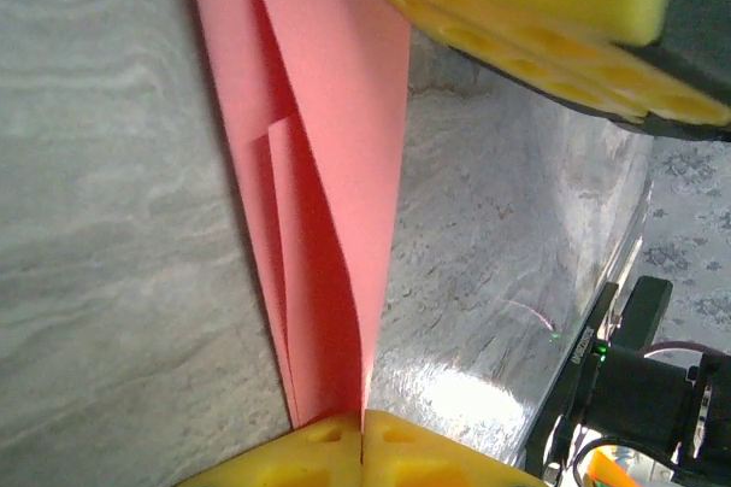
The Euclidean distance from the gripper fingertips to the paper seen at <310, 51> is 0.070 metres.
